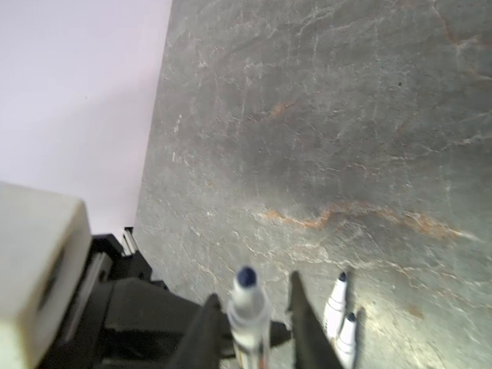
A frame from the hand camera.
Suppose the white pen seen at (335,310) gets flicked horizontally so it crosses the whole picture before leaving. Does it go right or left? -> Left.
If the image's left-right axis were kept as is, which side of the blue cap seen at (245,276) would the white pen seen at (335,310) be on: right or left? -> Right.
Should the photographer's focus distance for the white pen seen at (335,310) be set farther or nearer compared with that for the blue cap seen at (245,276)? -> Farther.
